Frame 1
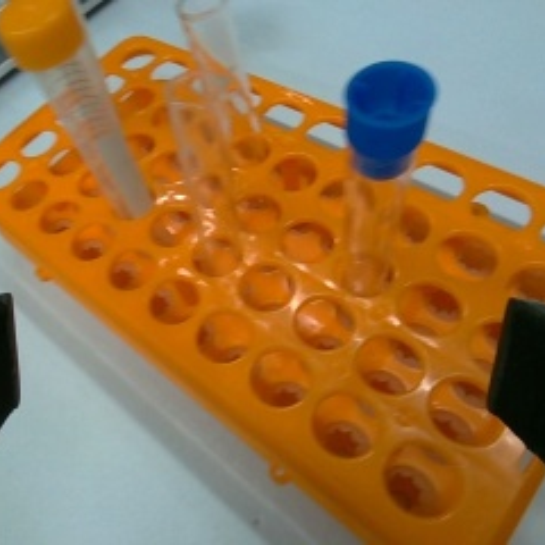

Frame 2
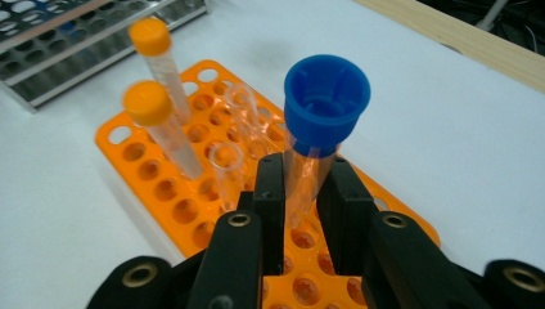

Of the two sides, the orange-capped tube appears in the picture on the left.
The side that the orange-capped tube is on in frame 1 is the left.
